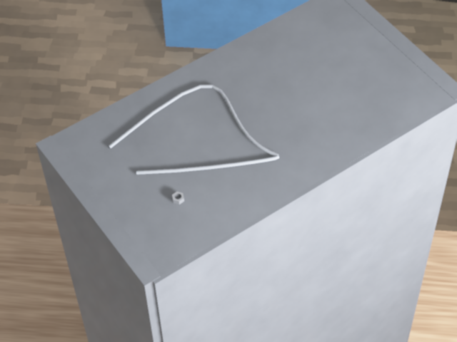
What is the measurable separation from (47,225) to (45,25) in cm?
134.5

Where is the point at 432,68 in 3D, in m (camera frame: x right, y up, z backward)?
(0.197, 0.100, -1.042)

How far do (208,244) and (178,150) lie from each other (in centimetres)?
10.7

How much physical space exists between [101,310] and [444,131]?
1.304 feet

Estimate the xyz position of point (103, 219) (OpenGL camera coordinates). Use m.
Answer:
(-0.109, -0.043, -0.943)

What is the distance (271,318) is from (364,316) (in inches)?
7.67

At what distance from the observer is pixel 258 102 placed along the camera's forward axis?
1021 mm

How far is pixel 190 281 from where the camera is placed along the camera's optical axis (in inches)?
36.94

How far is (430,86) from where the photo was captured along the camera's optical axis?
1028 millimetres

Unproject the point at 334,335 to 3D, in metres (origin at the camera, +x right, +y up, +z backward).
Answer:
(0.122, -0.190, -1.239)

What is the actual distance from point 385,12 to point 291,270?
1.993 meters

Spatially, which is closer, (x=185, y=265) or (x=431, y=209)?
(x=185, y=265)

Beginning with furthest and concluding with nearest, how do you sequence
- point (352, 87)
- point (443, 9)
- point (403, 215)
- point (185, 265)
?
point (443, 9) > point (403, 215) > point (352, 87) > point (185, 265)

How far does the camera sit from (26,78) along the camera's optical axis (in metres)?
2.816

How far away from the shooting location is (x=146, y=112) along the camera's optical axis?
101.6 cm

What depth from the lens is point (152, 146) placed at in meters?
0.992

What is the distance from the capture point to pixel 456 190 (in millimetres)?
2573

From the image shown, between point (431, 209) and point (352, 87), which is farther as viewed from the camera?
point (431, 209)

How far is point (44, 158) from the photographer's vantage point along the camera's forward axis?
99.5 cm

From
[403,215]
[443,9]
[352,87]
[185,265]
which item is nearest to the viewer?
[185,265]

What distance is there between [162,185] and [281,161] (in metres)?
0.110

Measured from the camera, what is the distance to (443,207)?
8.348ft
